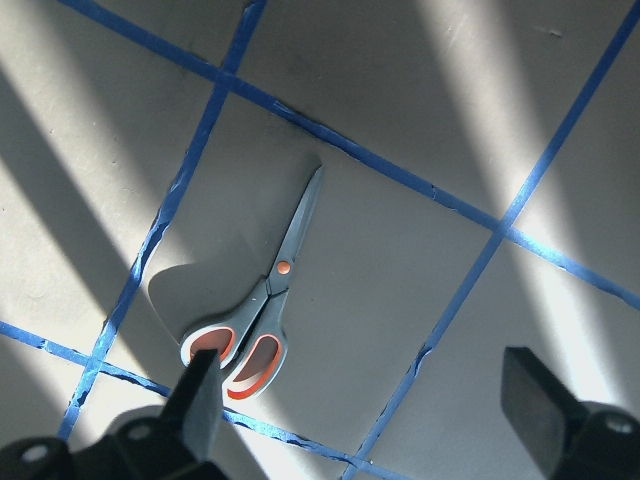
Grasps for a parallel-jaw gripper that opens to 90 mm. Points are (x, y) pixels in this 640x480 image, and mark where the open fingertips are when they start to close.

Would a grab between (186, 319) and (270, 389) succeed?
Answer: Yes

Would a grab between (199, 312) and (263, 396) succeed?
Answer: Yes

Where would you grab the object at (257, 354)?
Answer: [[205, 307], [277, 386]]

